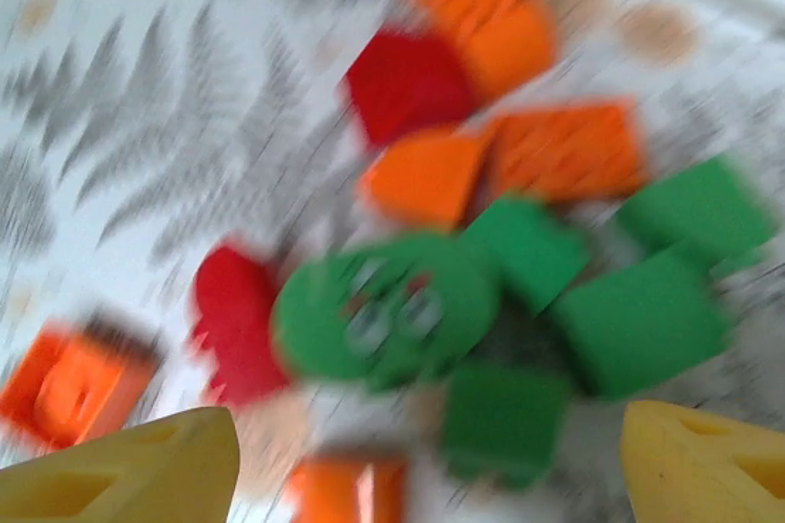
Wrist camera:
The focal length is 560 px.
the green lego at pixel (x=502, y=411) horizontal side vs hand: Right
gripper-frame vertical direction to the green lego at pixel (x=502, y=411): Down
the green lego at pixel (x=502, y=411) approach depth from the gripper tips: 0.05 m
